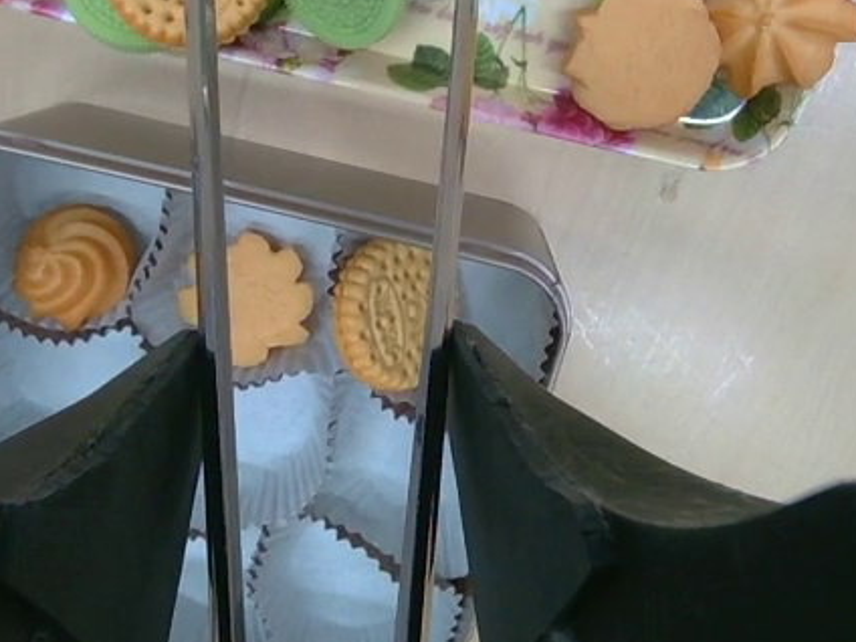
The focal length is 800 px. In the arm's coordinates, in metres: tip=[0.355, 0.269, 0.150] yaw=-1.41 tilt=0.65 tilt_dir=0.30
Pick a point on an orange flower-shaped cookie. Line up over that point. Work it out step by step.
Orange flower-shaped cookie: at (780, 3)
Spot straight below the gripper: (372, 233)
Offset right in the image ≈ 0.110 m
Offset up in the image ≈ 0.065 m
Image right, in the arm's axes = (cos(yaw), sin(yaw)) = (cos(-1.41), sin(-1.41)) = (0.160, -0.987)
Image up, in the arm's axes = (-sin(yaw), cos(yaw)) = (0.987, 0.160)
Move = offset right * image right + offset up * image up = 0.110 * (0.160, -0.987) + 0.065 * (0.987, 0.160) = (0.082, -0.098) m
New position = tip + move = (0.355, 0.269) + (0.082, -0.098) = (0.437, 0.171) m
Distance to move = sqrt(0.082^2 + (-0.098)^2) = 0.128 m
Lined up already (within 0.02 m)? 0.128 >= 0.02, so no
